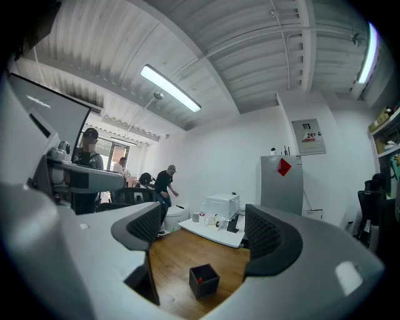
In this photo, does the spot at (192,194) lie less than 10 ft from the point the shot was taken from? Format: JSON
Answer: {"answer": true}
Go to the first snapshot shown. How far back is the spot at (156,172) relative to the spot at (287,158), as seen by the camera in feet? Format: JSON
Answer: {"answer_ft": 8.1}
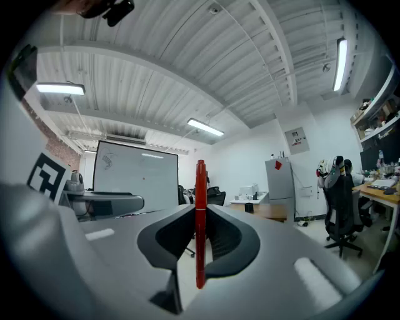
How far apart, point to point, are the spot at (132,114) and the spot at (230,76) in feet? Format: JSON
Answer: {"answer_ft": 7.4}
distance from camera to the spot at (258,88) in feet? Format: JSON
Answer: {"answer_ft": 4.0}
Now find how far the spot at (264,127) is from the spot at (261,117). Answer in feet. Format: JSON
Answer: {"answer_ft": 1.0}
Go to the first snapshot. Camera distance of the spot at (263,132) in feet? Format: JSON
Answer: {"answer_ft": 4.9}
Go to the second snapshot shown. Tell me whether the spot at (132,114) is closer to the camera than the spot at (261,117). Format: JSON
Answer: {"answer": true}
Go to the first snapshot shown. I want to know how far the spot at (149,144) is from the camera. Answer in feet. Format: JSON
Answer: {"answer_ft": 14.1}
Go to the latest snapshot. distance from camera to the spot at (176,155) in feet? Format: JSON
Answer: {"answer_ft": 5.0}
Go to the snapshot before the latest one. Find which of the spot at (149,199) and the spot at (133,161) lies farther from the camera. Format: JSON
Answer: {"answer": "spot at (133,161)"}
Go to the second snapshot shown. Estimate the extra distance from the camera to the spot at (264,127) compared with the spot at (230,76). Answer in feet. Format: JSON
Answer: {"answer_ft": 3.4}
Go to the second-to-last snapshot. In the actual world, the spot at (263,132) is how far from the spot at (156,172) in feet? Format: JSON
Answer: {"answer_ft": 11.4}
